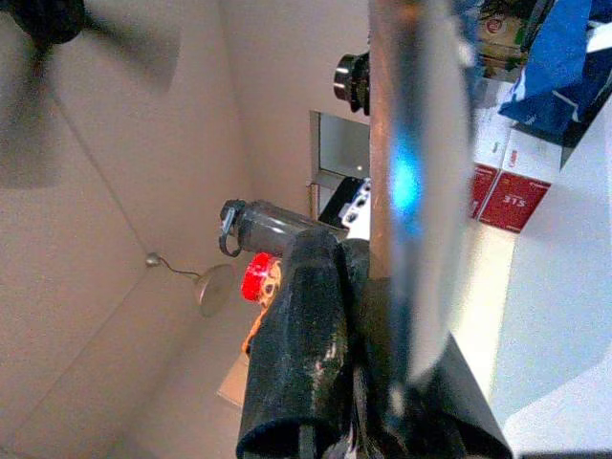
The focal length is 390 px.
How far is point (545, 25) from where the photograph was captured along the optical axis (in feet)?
2.195

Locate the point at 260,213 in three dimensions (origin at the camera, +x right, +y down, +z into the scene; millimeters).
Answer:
(-84, -21, 704)

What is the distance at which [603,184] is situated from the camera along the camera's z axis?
1.559 feet

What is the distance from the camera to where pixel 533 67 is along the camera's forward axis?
0.696m

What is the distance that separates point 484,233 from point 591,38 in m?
0.402

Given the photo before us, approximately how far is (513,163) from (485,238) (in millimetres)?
174

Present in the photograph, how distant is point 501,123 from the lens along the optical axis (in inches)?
32.67

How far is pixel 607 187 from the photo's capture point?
0.459 meters

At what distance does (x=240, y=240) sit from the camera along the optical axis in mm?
718

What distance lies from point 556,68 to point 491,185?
0.772 feet

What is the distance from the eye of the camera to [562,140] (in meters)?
0.779

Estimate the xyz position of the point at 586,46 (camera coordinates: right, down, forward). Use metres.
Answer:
(0.444, -0.284, 0.611)

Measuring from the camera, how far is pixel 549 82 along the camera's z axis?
0.671 m

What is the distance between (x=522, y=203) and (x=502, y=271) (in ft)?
0.472

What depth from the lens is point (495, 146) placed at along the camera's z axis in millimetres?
791

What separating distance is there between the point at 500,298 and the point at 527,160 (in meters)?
0.279

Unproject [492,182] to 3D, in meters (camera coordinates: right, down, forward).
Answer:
(0.379, -0.087, 0.782)
